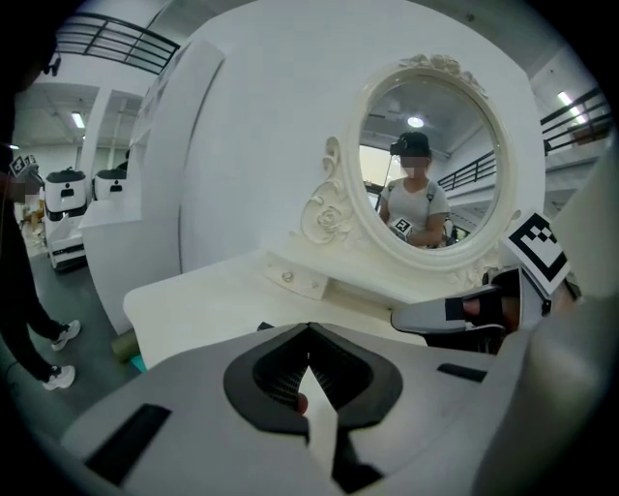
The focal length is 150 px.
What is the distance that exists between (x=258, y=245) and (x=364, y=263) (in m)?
0.37

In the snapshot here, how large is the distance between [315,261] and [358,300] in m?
0.17

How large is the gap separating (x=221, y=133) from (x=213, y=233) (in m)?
0.48

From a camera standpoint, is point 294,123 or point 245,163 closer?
point 294,123

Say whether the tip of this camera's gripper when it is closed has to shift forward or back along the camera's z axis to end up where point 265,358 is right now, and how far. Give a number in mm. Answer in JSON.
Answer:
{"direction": "back", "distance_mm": 54}

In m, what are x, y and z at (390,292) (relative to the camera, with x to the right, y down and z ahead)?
(0.170, 0.085, 0.270)

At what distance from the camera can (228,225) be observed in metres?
0.58

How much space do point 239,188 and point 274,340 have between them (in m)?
0.59

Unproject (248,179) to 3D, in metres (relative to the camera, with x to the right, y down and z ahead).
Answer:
(-0.223, -0.267, 0.499)

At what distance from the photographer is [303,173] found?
0.41 meters

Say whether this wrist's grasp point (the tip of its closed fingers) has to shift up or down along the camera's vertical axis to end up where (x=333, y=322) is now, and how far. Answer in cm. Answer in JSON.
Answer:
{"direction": "down", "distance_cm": 9.2}

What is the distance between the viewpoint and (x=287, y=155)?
42.3 centimetres

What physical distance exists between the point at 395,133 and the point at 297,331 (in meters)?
0.52

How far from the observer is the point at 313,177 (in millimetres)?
397

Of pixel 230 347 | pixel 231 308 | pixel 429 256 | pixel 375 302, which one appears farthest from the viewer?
pixel 375 302

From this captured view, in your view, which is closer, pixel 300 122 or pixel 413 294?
pixel 413 294

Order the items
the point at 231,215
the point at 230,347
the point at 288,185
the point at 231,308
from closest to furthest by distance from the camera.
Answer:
the point at 230,347
the point at 231,308
the point at 288,185
the point at 231,215

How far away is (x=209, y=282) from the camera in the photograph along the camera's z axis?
288 millimetres

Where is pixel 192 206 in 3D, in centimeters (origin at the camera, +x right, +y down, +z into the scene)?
(-62.7, -24.1, 66.8)

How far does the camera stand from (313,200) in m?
0.40

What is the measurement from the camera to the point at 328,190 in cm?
38.1

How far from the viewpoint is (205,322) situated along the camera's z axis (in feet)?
0.64

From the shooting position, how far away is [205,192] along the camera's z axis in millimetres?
607

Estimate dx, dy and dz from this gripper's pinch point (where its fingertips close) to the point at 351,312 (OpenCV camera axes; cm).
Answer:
(9.7, 9.3, 21.3)

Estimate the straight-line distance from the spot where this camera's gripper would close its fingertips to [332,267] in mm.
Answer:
218

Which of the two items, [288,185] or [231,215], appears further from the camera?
[231,215]

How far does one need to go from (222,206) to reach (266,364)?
67.0 centimetres
